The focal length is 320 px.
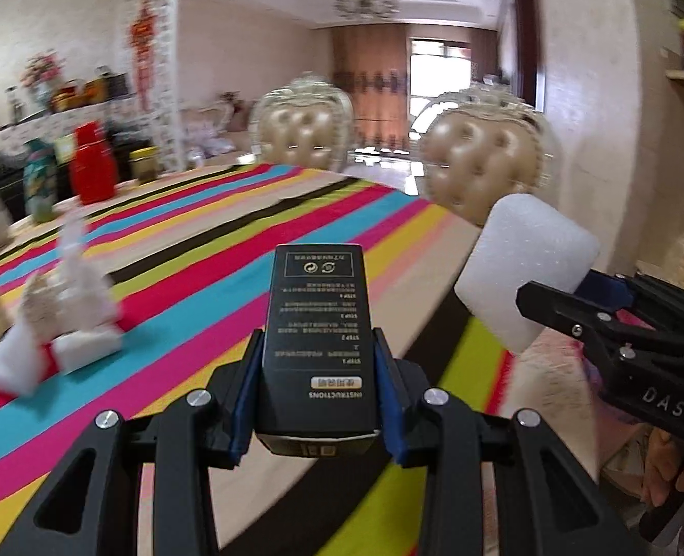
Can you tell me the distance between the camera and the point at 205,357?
26.0cm

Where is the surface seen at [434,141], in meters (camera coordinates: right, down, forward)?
(0.327, -0.467, 0.993)

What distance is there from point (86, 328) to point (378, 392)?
287mm

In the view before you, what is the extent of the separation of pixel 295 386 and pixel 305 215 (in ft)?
1.639

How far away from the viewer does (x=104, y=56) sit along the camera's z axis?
1.714 meters

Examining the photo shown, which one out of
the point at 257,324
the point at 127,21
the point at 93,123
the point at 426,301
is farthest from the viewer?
the point at 127,21

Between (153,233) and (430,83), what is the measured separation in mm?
5244

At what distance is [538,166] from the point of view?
33.39 inches

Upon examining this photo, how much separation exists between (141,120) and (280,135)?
1.801 m

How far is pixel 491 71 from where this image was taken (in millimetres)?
3642

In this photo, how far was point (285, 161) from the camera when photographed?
1348mm

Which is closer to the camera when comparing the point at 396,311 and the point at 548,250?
the point at 548,250

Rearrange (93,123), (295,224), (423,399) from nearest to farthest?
(423,399) → (295,224) → (93,123)

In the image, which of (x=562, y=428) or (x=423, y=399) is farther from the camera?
(x=562, y=428)

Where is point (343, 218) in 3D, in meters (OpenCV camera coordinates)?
(0.003, -0.106, 0.562)

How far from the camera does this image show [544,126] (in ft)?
2.618

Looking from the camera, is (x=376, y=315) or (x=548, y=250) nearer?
(x=548, y=250)

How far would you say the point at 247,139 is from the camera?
3.204 m

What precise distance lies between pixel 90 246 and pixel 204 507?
59.6cm

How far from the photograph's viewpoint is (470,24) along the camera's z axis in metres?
3.243

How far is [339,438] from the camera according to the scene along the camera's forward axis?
0.088 m

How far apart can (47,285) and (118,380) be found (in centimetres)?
12.6

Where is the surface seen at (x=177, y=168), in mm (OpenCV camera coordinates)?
(-1325, -879, 2203)
